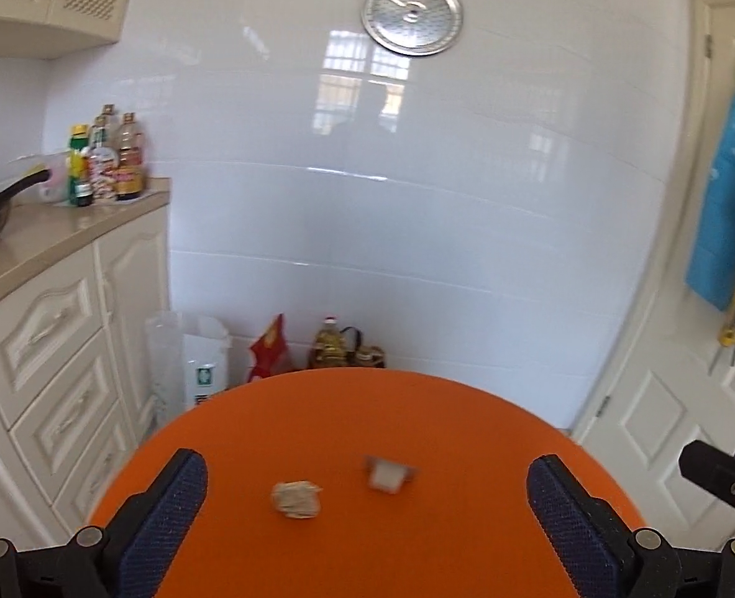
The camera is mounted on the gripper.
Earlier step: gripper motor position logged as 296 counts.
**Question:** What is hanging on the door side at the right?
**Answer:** A blue cloth

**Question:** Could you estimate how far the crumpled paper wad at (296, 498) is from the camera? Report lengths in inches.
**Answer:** 13.3 in

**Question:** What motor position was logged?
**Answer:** 296 counts

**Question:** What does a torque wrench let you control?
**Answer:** How tightly a bolt is turned

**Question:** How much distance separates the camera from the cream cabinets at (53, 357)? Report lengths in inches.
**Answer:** 19.3 in

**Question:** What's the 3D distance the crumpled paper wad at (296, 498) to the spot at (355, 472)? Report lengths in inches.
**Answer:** 3.4 in

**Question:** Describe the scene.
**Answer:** This is a kitchen with glossy white tiled walls, cream cabinets on the left and a white door on the right. A round orange table stands in front with two small pale items on it, and a gripper's dark jaws show at the bottom. Bottles stand on the counter, and bags and more bottles sit on the floor by the wall.

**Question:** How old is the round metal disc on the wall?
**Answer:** I can't tell its age from the photo.

